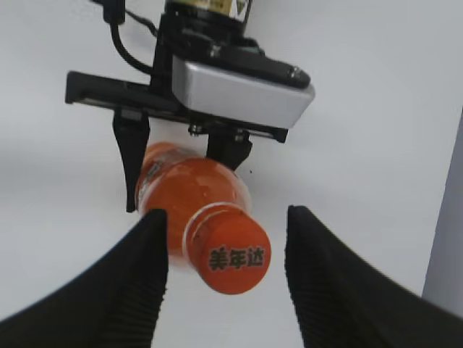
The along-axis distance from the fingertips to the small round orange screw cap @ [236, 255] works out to 0.009 m.
